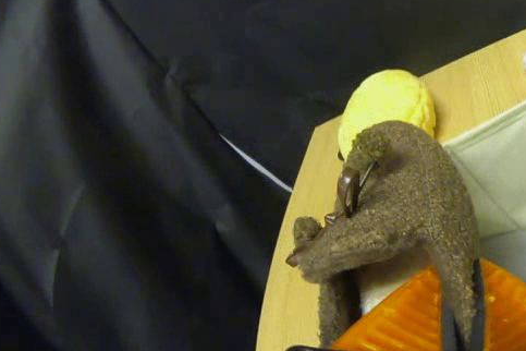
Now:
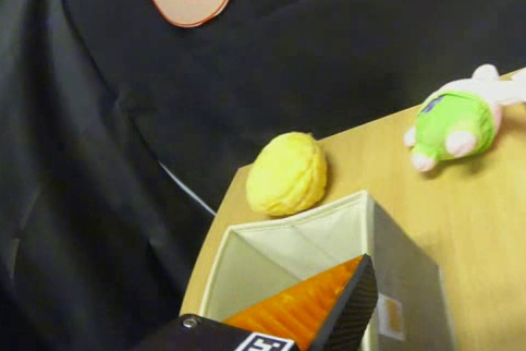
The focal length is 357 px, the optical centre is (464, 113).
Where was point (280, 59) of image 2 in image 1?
[358, 0]
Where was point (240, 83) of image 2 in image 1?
[311, 33]
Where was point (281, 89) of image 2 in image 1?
[361, 35]
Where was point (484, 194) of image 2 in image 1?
out of view
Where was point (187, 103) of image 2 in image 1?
[249, 65]
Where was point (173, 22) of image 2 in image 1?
out of view
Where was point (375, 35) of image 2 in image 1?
out of view
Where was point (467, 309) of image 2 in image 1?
out of view
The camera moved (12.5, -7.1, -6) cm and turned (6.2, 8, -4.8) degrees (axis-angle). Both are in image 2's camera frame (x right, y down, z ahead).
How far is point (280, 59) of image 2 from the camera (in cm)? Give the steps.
Match in image 1: (358, 0)
Lens distortion: too large to triangulate
Estimated depth ≈ 71.9 cm
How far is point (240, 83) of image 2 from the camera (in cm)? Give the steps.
Match in image 1: (311, 33)
Lens distortion: too large to triangulate
Estimated depth ≈ 73.6 cm
